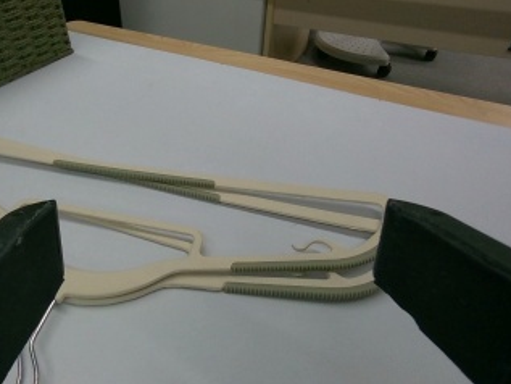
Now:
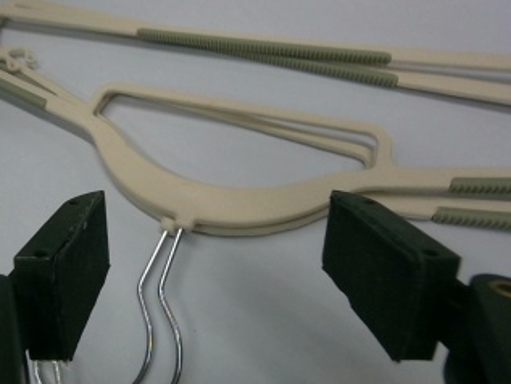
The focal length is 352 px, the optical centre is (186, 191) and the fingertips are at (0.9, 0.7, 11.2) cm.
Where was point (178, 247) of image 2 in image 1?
[50, 313]
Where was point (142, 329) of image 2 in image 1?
[14, 371]
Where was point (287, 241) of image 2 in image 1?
[126, 307]
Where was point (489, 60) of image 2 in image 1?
[276, 186]
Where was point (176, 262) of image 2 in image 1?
[48, 324]
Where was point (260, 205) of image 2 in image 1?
[110, 283]
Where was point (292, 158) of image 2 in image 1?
[141, 251]
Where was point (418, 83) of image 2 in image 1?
[232, 200]
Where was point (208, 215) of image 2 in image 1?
[73, 290]
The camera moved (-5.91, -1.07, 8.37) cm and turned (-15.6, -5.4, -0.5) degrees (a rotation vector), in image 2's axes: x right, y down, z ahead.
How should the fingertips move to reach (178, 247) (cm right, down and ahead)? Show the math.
In image 1: (50, 313)
Lens distortion: small
Corrected for the turn = (50, 313) rotated by (15.6, 5.4, 0.5) degrees = (92, 210)
Shift in x = 92 - 178 = -86 px
Pixels from centre = 92 - 186 = -94 px
Depth = (focal length × move right - pixels from centre × move ahead) / shift = (352 × (-5.91) - (-94) × 8.37) / (-86) = (-2080.32 - (-786.78)) / (-86) = -1293.54 / (-86) = 15.0 cm
Right of the camera = (x - centre x) × depth / focal length = (178 - 186) × 15.0 / 352 = -0.3 cm
Down from the camera = (y - centre y) × depth / focal length = (247 - 191) × 15.0 / 352 = 2.4 cm
From the fingertips = (right, down, depth) - fingertips = (-0.3, 2.4, 15.0) - (0.9, 0.7, 11.2) = (-1.2, 1.7, 3.8) cm
Would closing now pinch that exact spot? no
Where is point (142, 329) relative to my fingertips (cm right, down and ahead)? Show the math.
In image 1: (14, 371)
Lens distortion: small
Corrected for the turn = (14, 371) rotated by (15.6, 5.4, 0.5) degrees = (66, 257)
Shift in x = 66 - 142 = -76 px
Pixels from centre = 66 - 186 = -120 px
Depth = (focal length × move right - pixels from centre × move ahead) / shift = (352 × (-5.91) - (-120) × 8.37) / (-76) = (-2080.32 - (-1004.4)) / (-76) = -1075.92 / (-76) = 14.2 cm
Right of the camera = (x - centre x) × depth / focal length = (142 - 186) × 14.2 / 352 = -1.8 cm
Down from the camera = (y - centre y) × depth / focal length = (329 - 191) × 14.2 / 352 = 5.6 cm
From the fingertips = (right, down, depth) - fingertips = (-1.8, 5.6, 14.2) - (0.9, 0.7, 11.2) = (-2.7, 4.9, 3.0) cm
Would closing now pinch that exact spot? no
